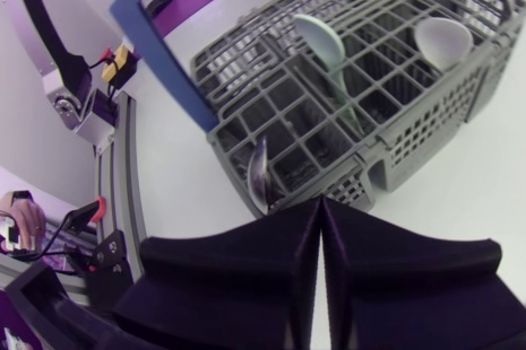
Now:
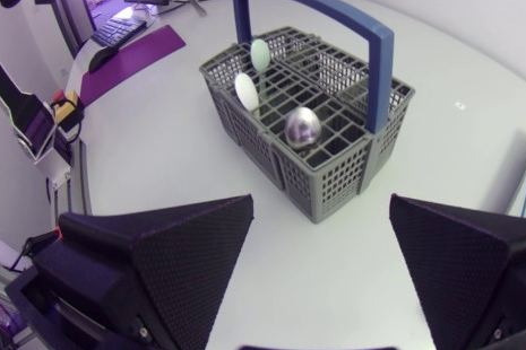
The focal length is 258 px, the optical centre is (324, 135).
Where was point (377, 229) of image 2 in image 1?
[485, 218]
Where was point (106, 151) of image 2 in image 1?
[157, 105]
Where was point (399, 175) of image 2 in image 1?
[518, 141]
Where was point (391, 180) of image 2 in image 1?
[509, 147]
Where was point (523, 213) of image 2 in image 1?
out of view
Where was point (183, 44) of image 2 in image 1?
out of view
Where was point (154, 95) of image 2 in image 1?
[211, 35]
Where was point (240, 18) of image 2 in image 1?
out of view
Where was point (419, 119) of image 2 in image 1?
out of view
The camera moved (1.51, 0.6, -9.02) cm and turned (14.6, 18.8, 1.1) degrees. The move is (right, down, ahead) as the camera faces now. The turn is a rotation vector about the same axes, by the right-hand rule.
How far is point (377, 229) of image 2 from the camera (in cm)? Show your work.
In image 1: (485, 218)
Lens distortion: too large to triangulate
Estimated depth ≈ 27.8 cm
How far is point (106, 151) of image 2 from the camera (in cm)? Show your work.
In image 1: (157, 105)
Lens distortion: too large to triangulate
Estimated depth ≈ 34.7 cm
